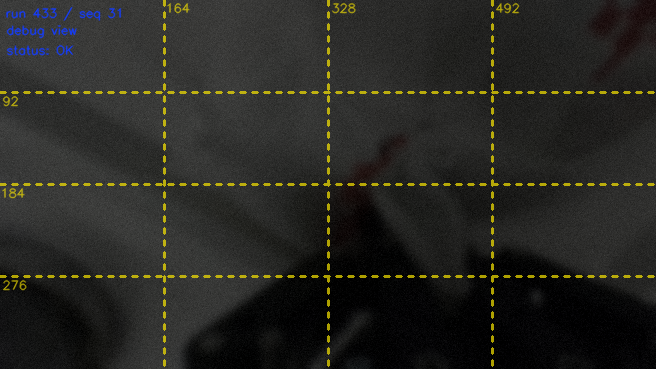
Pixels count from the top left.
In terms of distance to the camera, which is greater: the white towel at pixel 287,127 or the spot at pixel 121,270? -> the spot at pixel 121,270
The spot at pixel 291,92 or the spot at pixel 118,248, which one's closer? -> the spot at pixel 291,92
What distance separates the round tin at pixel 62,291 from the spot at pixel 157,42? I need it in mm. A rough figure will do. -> approximately 112 millimetres
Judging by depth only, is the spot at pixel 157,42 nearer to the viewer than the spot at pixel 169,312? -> yes
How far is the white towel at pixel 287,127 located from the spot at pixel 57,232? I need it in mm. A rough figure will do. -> approximately 118 millimetres
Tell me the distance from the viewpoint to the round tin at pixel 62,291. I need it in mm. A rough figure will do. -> approximately 160 millimetres
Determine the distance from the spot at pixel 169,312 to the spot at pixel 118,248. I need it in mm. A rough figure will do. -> approximately 44 millimetres
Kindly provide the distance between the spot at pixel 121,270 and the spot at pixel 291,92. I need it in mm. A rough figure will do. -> approximately 122 millimetres
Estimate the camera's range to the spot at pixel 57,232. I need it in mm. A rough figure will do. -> approximately 174 millimetres
